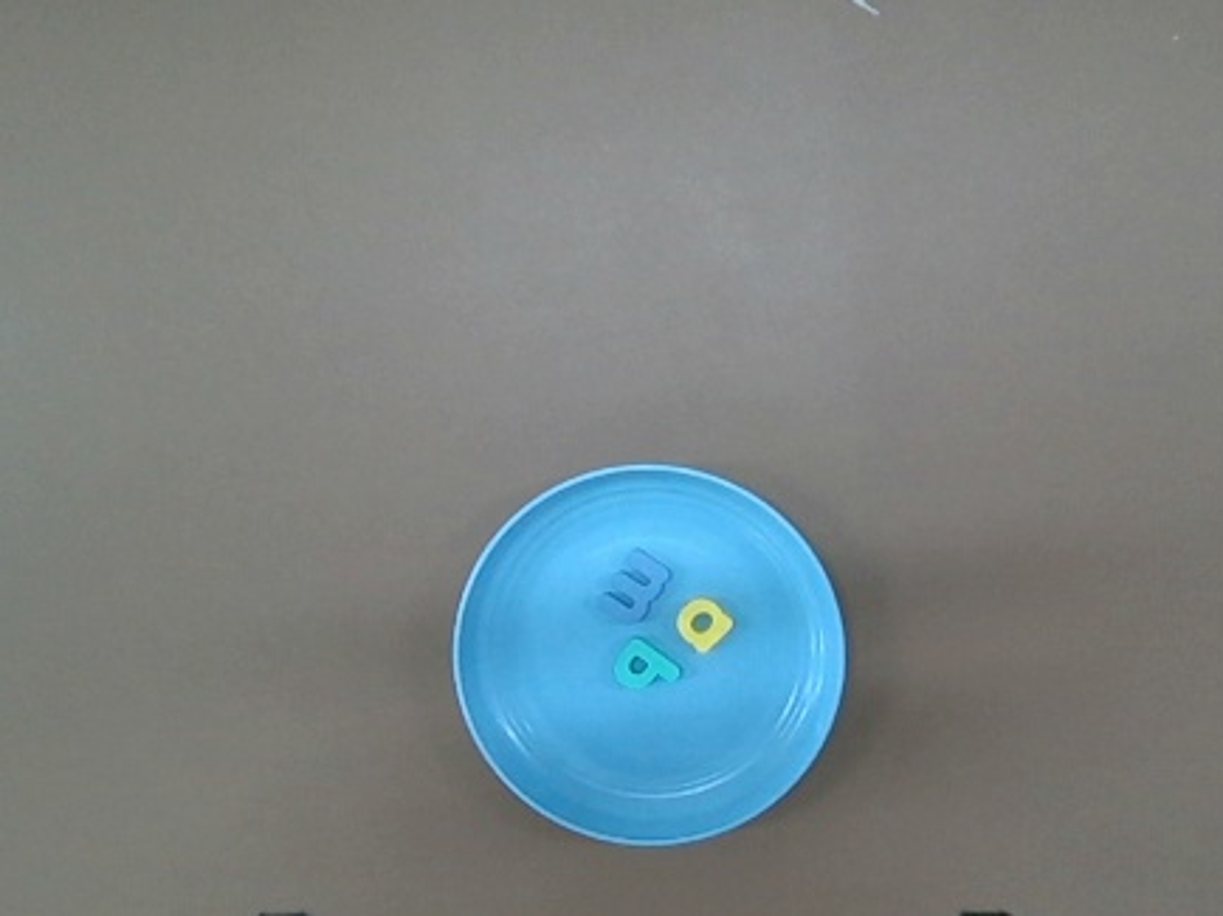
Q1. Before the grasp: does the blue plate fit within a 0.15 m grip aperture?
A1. no

